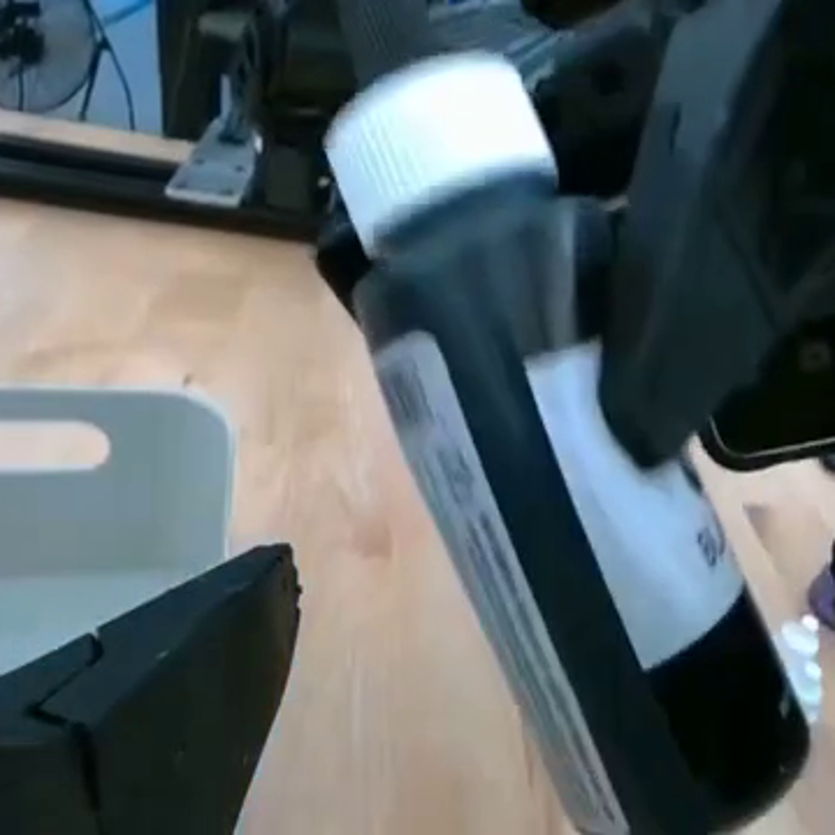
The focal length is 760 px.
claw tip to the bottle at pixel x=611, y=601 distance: 2 centimetres
